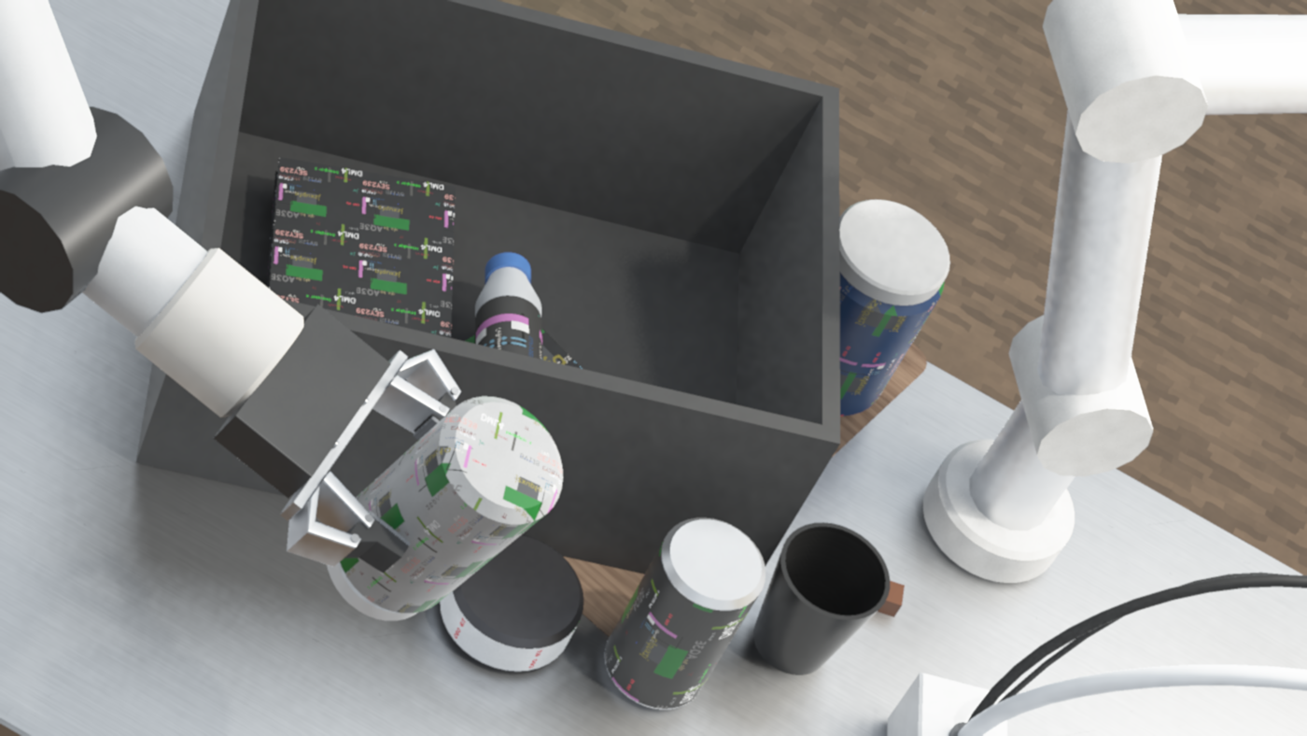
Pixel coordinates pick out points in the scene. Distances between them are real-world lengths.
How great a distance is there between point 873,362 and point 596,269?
20.5 centimetres

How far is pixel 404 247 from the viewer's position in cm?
218.6

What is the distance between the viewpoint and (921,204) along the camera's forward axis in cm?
361.0

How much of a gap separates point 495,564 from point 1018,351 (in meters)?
0.37

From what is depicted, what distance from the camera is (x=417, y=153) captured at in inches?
89.32

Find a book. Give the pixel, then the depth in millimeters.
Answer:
(363, 245), 2178 millimeters

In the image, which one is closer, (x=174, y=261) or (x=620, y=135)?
(x=174, y=261)

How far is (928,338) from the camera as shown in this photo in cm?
349.1

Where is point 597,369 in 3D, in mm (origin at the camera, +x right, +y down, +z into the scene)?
(-37, 1, 2231)

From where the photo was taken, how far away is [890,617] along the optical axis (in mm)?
2186

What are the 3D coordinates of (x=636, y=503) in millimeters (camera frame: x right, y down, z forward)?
(-11, 84, 2085)

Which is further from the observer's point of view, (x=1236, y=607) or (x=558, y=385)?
(x=1236, y=607)

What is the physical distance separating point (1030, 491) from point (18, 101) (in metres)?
0.78

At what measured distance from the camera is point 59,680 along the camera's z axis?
1959 millimetres

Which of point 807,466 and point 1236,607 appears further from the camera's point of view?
point 1236,607

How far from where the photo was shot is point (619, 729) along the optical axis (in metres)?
2.06

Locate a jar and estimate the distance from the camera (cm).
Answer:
(454, 505), 170.9 cm

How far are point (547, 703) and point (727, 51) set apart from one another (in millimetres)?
1698

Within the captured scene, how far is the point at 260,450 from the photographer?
172.8 centimetres
